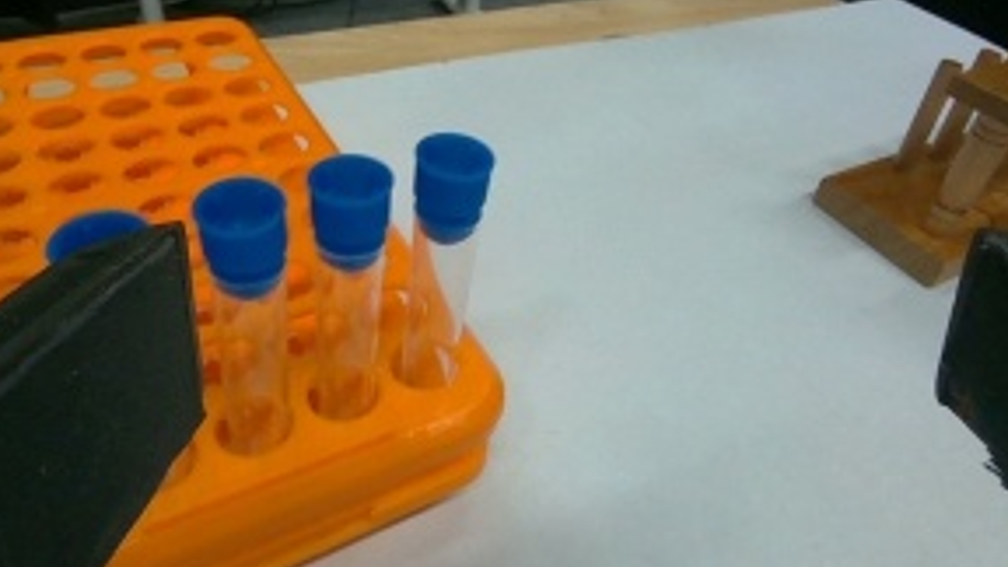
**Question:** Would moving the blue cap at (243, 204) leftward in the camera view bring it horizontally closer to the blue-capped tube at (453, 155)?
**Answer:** no

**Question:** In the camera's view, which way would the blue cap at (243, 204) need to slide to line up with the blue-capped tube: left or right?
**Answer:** right

